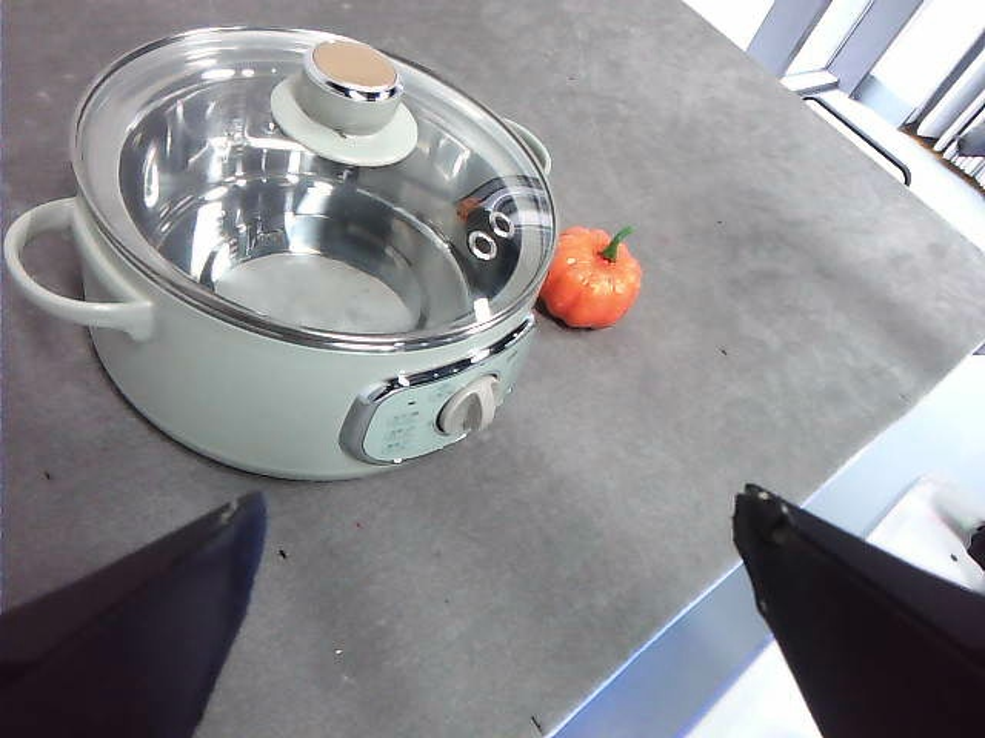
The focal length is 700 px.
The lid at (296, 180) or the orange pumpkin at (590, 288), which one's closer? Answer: lid
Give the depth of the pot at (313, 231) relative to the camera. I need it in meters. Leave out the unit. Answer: 0.485
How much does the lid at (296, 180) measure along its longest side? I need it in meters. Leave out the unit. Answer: 0.238
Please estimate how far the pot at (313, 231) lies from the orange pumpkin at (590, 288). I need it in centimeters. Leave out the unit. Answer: 20.4
